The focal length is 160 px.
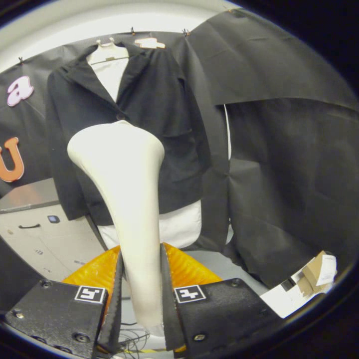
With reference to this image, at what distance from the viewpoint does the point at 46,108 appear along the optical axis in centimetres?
30.1

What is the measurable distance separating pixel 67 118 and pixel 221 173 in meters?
0.939

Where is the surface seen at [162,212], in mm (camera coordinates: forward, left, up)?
(450, 47, -110)

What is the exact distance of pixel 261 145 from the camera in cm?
75.0

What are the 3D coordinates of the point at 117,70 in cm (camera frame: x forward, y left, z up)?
(32.2, 14.8, 35.2)

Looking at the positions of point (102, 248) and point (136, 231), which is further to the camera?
point (102, 248)

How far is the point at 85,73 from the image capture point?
29.2 centimetres

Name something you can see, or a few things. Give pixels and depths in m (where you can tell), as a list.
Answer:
- pale wall [59, 29]
- torn cardboard box [307, 284]
- grey cabinet [38, 234]: 0.382 m

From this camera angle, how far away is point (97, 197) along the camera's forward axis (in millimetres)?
384

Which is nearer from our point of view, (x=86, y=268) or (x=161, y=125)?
(x=86, y=268)

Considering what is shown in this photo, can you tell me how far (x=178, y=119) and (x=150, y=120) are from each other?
7.8 centimetres

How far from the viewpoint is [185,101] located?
429 millimetres

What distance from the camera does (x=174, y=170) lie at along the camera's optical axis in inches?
17.22

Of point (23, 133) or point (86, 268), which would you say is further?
point (23, 133)

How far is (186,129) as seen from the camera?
441mm

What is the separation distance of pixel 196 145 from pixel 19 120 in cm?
97.1

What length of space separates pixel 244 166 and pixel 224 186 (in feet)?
0.773

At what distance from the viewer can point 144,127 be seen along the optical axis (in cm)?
39.3
